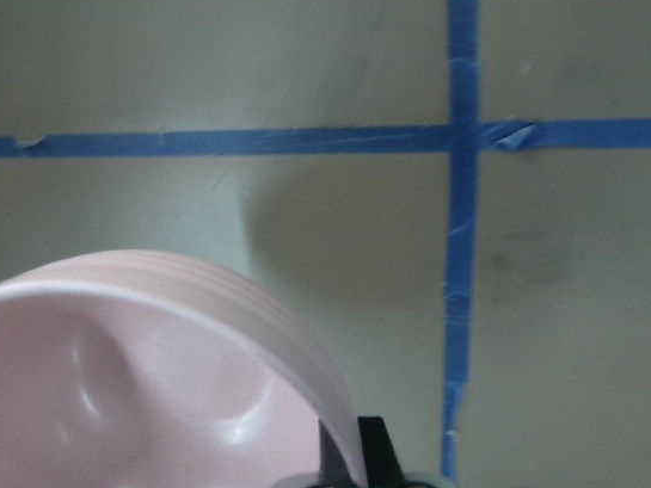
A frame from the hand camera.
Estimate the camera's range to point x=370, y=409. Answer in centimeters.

I'd say 24.4 centimeters.

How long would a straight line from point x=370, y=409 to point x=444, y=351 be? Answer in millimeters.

Estimated: 44 millimeters.

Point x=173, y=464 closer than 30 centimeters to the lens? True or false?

true

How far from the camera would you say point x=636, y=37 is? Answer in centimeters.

Maybe 17.7 centimeters.

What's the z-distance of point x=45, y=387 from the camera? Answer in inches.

Point x=45, y=387 sits about 6.8 inches away.

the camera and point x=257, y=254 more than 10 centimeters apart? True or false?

true

